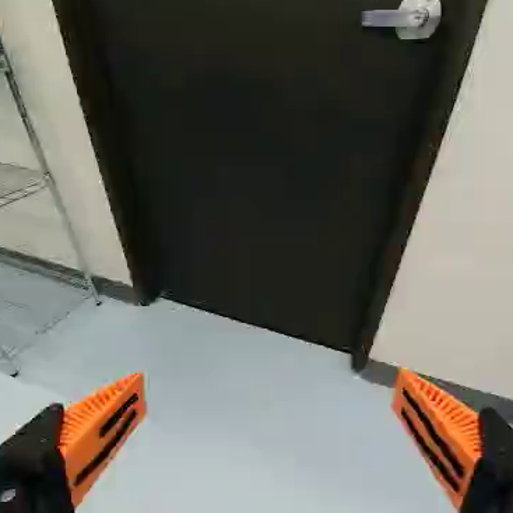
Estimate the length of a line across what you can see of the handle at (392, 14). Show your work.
Physical span ≈ 15.0 cm
Opposite edges: (362, 14), (441, 14)
Span in pixels = 441 - 362 = 79 px
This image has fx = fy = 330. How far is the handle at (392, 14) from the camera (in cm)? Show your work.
Depth = focal length · physical span / span in pixels = 330 · 15.0 / 79 = 62.7 cm
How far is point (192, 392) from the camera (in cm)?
108.5
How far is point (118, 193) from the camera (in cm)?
110.0
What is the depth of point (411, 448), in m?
0.95
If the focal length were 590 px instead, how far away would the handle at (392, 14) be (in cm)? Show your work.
Depth = focal length · physical span / span in pixels = 590 · 15.0 / 79 = 112.0 cm
